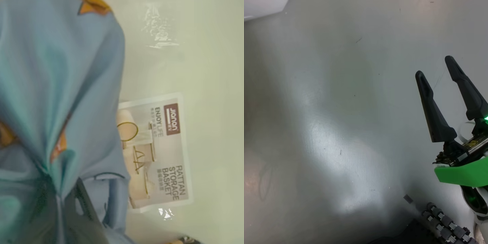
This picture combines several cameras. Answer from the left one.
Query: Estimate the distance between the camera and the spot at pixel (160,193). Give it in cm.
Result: about 14.0 cm
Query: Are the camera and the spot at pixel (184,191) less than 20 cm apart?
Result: yes
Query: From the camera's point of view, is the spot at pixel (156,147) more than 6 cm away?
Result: yes
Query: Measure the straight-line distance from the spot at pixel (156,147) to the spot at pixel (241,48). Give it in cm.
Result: about 6.1 cm
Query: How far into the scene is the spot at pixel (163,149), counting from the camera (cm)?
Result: about 13.9 cm
